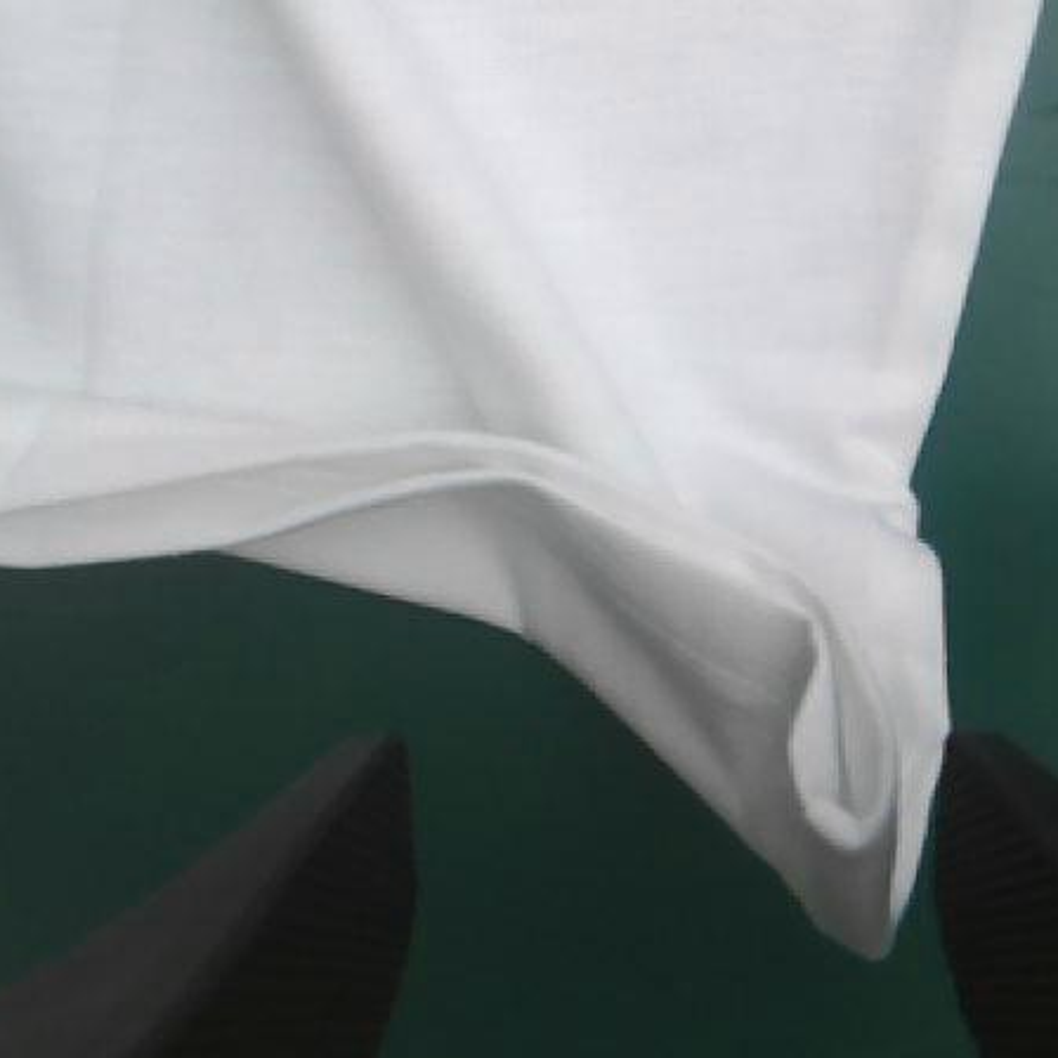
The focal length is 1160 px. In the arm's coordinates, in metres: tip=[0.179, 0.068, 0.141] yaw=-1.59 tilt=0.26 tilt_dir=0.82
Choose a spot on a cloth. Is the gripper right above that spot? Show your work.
Cloth: pixel (537, 317)
Going straight down, the gripper lands at: (726, 673)
Offset right in the picture ≈ -0.030 m
Offset up in the picture ≈ 0.050 m
Picture right, in the arm's axes = (cos(yaw), sin(yaw)) = (cos(-1.59), sin(-1.59)) = (-0.019, -1.000)
Picture up, in the arm's axes = (-sin(yaw), cos(yaw)) = (1.000, -0.019)
Move = offset right × picture right + offset up × picture up = -0.030 × (-0.019, -1.000) + 0.050 × (1.000, -0.019) = (0.051, 0.029) m
Goal = tip + move = (0.179, 0.068) + (0.051, 0.029) = (0.230, 0.097) m
Length of the move = √(0.051² + 0.029²) = 0.059 m
Lined up (within 0.02 m)? 0.059 ≥ 0.02, so no
